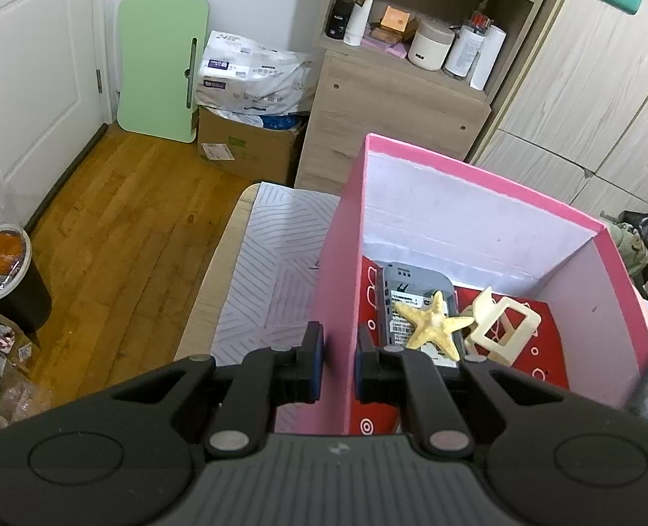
Now find how far the spot at pixel (x=281, y=271) is from the starfish at (x=432, y=324).
=> 0.110 metres
Can you see whether the starfish at (x=432, y=324) or the spot at pixel (x=44, y=312) is farther from the camera?
=> The spot at pixel (x=44, y=312)
How far away from the viewer does the spot at pixel (x=149, y=230) sit?
=> 1.091 metres
Depth ordering question: the spot at pixel (x=625, y=203) in front of the spot at pixel (x=281, y=271) relative to the camera? True or false?
=> False
If I'm looking through this camera, how far away is the spot at pixel (x=403, y=283)?
=> 0.249 metres
How far back from the lens is the spot at pixel (x=263, y=10)?
=> 1.020 metres
Estimate the distance between the camera and the spot at pixel (x=241, y=174).
=> 1.285 metres
